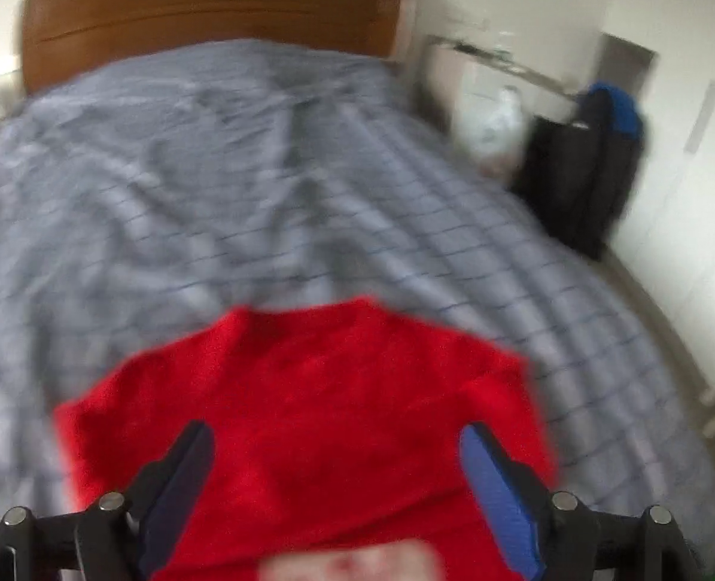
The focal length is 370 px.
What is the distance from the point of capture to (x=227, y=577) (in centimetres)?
17.0

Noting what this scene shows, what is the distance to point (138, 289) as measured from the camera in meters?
0.344

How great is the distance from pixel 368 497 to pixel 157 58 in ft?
4.642

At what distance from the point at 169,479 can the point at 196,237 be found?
1.320 feet

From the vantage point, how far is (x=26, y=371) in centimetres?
23.4

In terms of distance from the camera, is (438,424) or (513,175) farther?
(513,175)

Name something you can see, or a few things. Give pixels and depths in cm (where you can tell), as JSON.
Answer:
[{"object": "wooden headboard", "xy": [212, 3]}, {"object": "red shirt", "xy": [314, 426], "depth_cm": 26.8}]

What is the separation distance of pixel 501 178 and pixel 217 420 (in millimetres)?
1682

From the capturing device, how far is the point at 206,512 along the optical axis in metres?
0.195

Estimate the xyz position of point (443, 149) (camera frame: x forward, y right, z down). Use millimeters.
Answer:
(840, 210, -347)

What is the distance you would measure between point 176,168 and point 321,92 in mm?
680

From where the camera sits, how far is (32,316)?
0.280 metres

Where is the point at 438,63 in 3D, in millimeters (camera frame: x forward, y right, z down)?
(1473, 390, -1074)

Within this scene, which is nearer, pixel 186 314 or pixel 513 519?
pixel 513 519

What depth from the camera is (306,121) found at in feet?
2.743

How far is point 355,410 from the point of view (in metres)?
0.288

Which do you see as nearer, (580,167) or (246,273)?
(246,273)

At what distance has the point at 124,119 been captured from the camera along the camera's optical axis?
0.752 m
